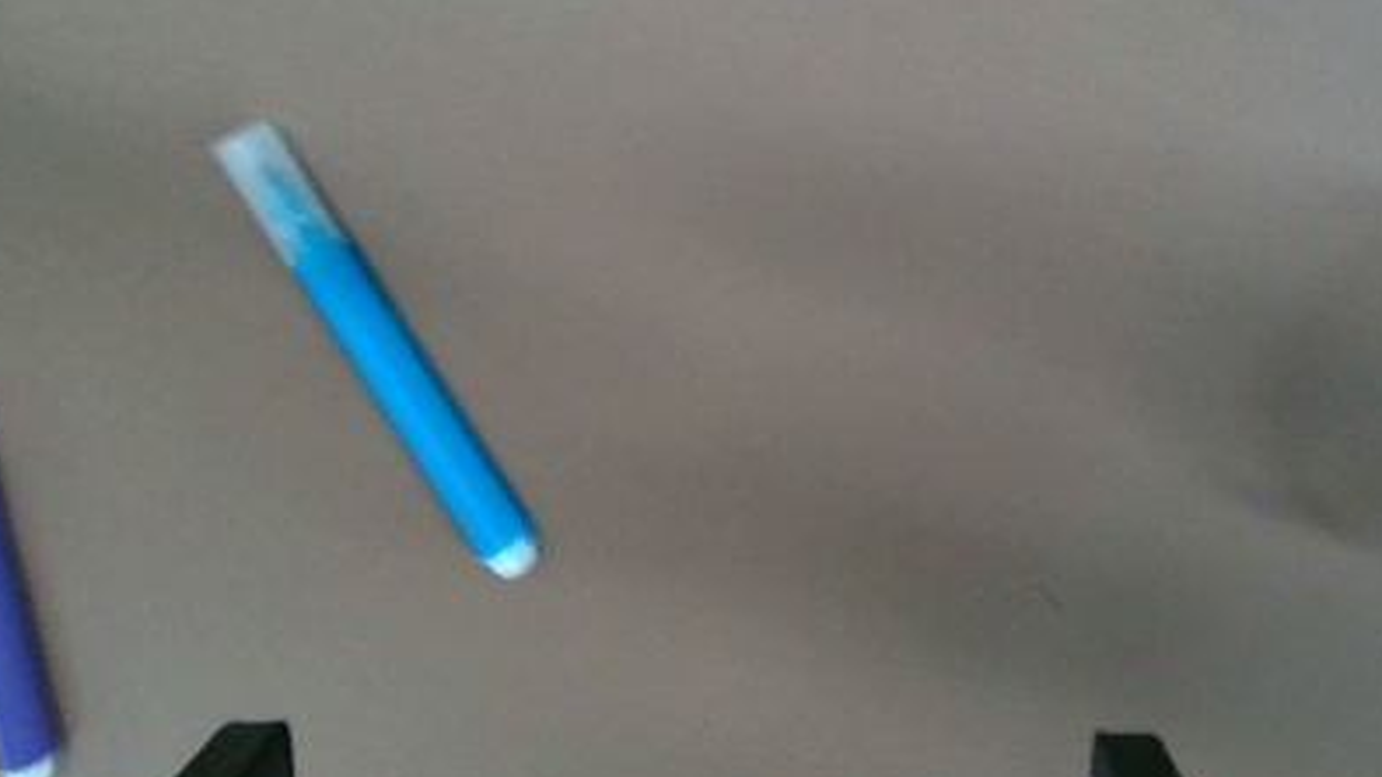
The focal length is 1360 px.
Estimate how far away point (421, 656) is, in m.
0.380
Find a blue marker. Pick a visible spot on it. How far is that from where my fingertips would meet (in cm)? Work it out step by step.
Where the fingertips would meet: pixel (706, 764), depth ≈ 16.4 cm
Blue marker: pixel (264, 169), depth ≈ 33.9 cm
Forward = object depth − fingertip depth = 33.9 − 16.4 = 17.5 cm
Right of the fingertips ≈ -12.3 cm
Down from the fingertips ≈ -8.5 cm
Straight-line distance = √(forward² + right² + down²) = √(17.5² + (-12.3)² + (-8.5)²) = 23.0 cm
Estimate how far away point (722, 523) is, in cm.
36.7
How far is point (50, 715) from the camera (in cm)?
38.4
